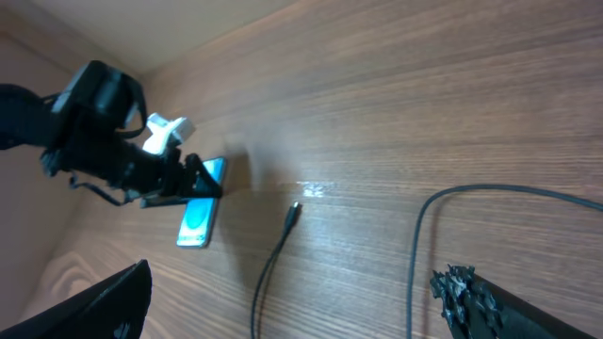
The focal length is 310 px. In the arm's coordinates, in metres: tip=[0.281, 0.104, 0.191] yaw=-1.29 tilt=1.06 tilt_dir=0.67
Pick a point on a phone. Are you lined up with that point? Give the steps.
Phone: pixel (196, 221)
Spot straight below the gripper: (439, 317)
Offset right in the image ≈ -0.322 m
Offset up in the image ≈ 0.139 m
Image right, in the arm's axes = (cos(yaw), sin(yaw)) = (cos(-1.29), sin(-1.29)) = (0.277, -0.961)
Image up, in the arm's axes = (-sin(yaw), cos(yaw)) = (0.961, 0.277)
Move = offset right × image right + offset up × image up = -0.322 × (0.277, -0.961) + 0.139 × (0.961, 0.277) = (0.044, 0.348) m
New position = tip + move = (0.281, 0.104) + (0.044, 0.348) = (0.325, 0.452) m
Length of the move = √(0.044² + 0.348²) = 0.351 m
Lined up (within 0.02 m)? 0.351 ≥ 0.02, so no
